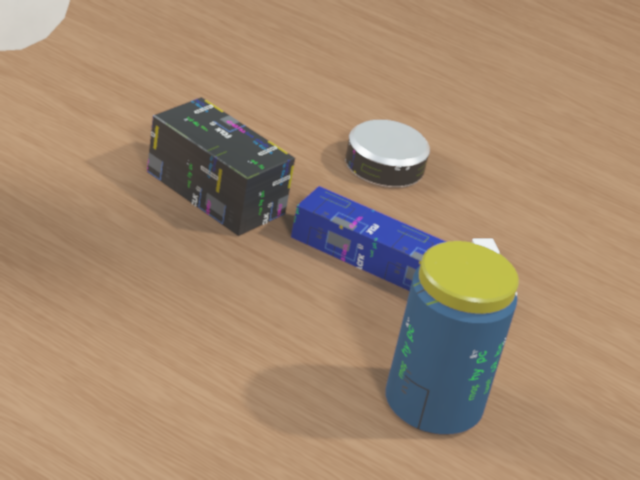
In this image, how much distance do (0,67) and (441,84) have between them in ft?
1.66

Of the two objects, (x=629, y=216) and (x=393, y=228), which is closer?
(x=393, y=228)

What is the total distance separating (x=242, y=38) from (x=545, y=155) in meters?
0.39

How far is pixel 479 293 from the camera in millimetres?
1114

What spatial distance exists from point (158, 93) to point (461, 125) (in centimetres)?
34.0

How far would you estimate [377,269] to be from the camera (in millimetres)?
1351

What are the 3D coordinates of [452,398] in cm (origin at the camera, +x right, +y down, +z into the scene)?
(10.7, 12.8, 116.1)

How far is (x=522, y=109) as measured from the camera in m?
1.67

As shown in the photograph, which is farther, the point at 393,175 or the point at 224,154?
the point at 393,175

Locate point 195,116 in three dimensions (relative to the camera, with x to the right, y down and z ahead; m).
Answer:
(-0.122, -0.121, 1.407)

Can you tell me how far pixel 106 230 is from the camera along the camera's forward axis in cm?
134.7

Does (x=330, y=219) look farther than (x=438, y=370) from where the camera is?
Yes

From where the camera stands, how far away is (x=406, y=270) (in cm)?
133.5

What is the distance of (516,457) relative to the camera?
1.19 m

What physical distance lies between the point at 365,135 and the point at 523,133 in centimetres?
22.2

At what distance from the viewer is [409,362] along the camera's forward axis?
3.812 feet

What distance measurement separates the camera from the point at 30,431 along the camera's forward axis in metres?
1.12
